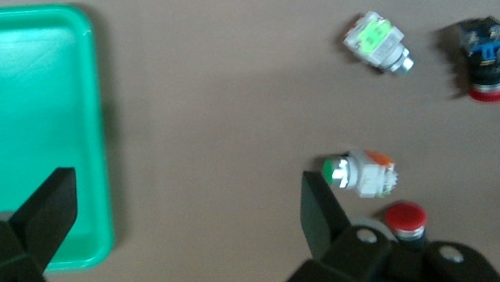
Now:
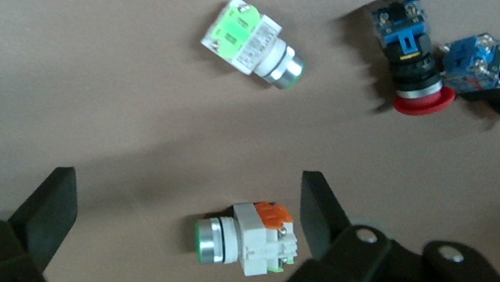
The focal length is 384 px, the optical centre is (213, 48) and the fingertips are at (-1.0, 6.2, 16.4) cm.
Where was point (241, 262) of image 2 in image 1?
[359, 186]
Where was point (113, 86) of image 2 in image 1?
[280, 65]
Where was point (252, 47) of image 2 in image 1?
[383, 47]
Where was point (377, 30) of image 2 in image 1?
[466, 41]
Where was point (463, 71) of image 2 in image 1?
out of view
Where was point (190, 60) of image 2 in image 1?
[333, 51]
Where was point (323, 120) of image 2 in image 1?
[417, 100]
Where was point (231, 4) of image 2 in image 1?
[371, 17]
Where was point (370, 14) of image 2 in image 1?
[461, 30]
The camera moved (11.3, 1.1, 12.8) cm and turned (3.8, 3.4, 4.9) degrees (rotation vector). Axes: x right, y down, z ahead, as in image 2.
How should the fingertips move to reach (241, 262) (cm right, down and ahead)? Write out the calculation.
Same point in image 1: (359, 186)
Lens distortion: small
With the camera's turn undone = (359, 186) rotated by (-3.8, -3.4, -4.9) degrees = (349, 200)
Shift in x = 349 − 241 = 108 px
Pixels from centre = 349 − 213 = 136 px
Depth = (focal length × move right − pixels from centre × move ahead) / shift = (384 × 11.3 − 136 × 12.8) / 108 = (4339.2 − 1740.8) / 108 = 2598.4 / 108 = 24.1 cm
Right of the camera = (x − centre x) × depth / focal length = (241 − 213) × 24.1 / 384 = 1.8 cm
Down from the camera = (y − centre y) × depth / focal length = (262 − 48) × 24.1 / 384 = 13.4 cm
From the fingertips = (right, down, depth) − fingertips = (1.8, 13.4, 24.1) − (-1.0, 6.2, 16.4) = (2.8, 7.2, 7.7) cm
Between the fingers? no
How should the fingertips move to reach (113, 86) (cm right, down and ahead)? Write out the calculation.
Same point in image 1: (280, 65)
Lens distortion: small
With the camera's turn undone = (280, 65) rotated by (-3.8, -3.4, -4.9) degrees = (259, 86)
Shift in x = 259 − 113 = 146 px
Pixels from centre = 259 − 213 = 46 px
Depth = (focal length × move right − pixels from centre × move ahead) / shift = (384 × 11.3 − 46 × 12.8) / 146 = (4339.2 − 588.8) / 146 = 3750.4 / 146 = 25.7 cm
Right of the camera = (x − centre x) × depth / focal length = (113 − 213) × 25.7 / 384 = -6.7 cm
Down from the camera = (y − centre y) × depth / focal length = (86 − 48) × 25.7 / 384 = 2.5 cm
From the fingertips = (right, down, depth) − fingertips = (-6.7, 2.5, 25.7) − (-1.0, 6.2, 16.4) = (-5.7, -3.7, 9.3) cm
Between the fingers? no
